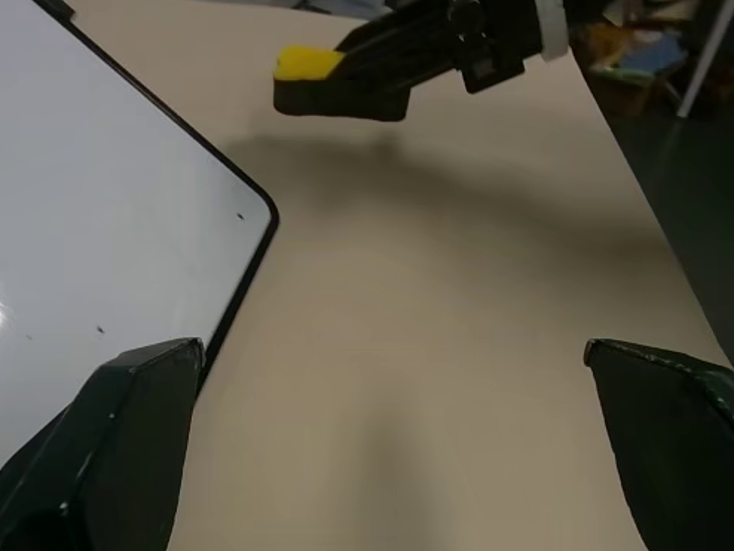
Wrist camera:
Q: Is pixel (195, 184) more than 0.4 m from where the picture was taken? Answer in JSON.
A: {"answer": false}
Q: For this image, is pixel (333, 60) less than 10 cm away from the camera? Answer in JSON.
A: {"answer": false}
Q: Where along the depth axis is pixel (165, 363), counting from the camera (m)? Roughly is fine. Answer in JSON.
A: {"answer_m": 0.08}
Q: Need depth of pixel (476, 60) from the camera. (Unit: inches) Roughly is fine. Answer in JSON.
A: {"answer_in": 9}
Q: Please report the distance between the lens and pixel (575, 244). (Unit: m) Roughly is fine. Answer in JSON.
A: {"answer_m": 0.27}
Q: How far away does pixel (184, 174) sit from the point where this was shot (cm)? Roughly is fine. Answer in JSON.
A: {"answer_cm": 21}
